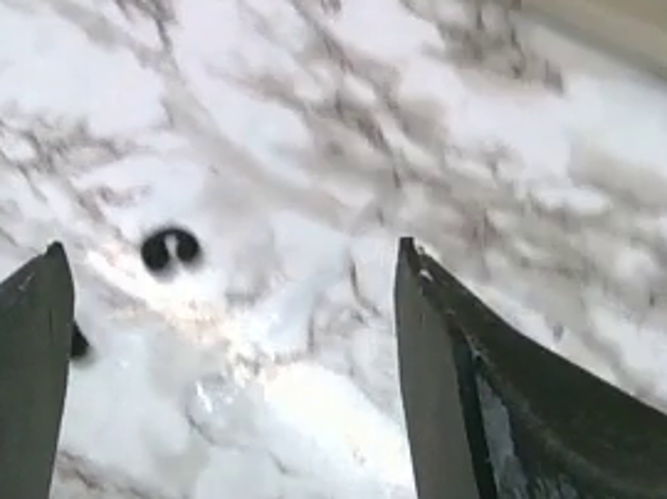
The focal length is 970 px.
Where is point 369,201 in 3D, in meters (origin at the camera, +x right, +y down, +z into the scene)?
(0.016, -0.023, 0.455)

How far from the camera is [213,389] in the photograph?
1.406ft

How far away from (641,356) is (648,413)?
0.34 metres

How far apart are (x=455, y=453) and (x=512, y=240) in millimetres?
340

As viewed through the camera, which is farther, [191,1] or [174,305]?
[191,1]

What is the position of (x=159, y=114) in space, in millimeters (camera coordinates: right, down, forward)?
(-88, -68, 484)

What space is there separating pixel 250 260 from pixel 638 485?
38.6 centimetres

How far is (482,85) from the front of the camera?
0.47m

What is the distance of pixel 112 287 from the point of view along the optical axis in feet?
1.48

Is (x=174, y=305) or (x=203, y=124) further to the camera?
(x=203, y=124)

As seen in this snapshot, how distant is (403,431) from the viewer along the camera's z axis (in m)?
0.41

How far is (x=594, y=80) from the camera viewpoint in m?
0.47

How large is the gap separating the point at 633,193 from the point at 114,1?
0.935ft

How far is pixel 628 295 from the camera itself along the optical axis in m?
0.43

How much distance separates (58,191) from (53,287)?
349 millimetres

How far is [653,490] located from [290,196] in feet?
1.31

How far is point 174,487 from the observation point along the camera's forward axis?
414 mm

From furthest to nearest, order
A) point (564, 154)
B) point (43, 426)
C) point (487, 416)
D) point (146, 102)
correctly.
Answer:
point (146, 102) > point (564, 154) > point (43, 426) > point (487, 416)

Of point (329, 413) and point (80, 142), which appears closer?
point (329, 413)

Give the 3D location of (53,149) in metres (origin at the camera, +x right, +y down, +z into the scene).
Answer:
(-0.142, -0.051, 0.482)

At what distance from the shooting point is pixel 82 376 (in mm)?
436

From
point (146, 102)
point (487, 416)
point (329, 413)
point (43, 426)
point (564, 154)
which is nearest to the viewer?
point (487, 416)

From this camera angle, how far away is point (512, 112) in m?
0.47
